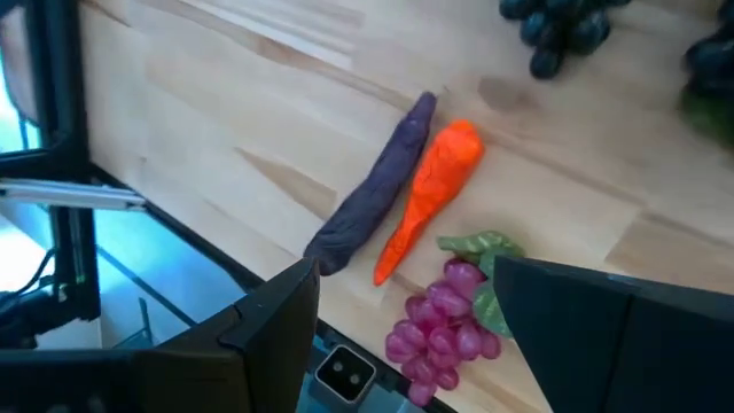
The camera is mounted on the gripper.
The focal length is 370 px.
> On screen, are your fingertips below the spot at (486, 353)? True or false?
false
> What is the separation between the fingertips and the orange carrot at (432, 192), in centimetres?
around 13.9 cm
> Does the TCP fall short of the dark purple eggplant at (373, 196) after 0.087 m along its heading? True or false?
true
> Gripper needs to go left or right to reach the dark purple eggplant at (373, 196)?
left
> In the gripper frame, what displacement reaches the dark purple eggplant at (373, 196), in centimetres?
left: 1.2 cm; down: 2.9 cm; forward: 15.3 cm
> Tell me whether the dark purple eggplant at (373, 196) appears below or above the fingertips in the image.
above
